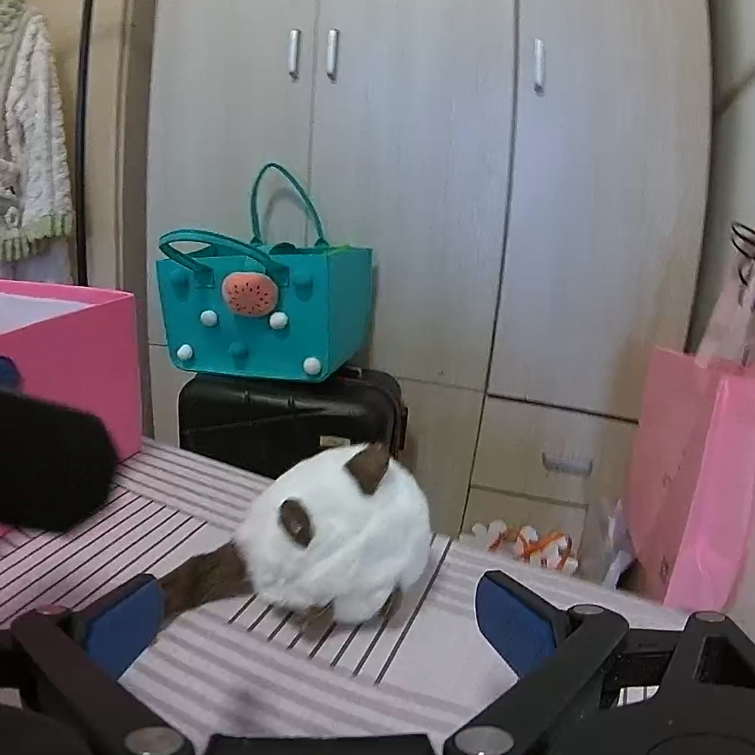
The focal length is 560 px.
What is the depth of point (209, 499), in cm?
33.0
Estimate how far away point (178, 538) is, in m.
0.29
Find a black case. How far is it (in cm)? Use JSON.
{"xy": [256, 425], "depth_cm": 87.7}
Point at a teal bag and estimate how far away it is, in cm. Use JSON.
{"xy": [281, 310], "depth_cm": 82.5}
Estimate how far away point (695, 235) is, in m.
0.73
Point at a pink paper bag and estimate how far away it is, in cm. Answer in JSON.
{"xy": [693, 469], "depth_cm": 49.7}
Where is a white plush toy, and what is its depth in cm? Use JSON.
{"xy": [339, 533], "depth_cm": 21.2}
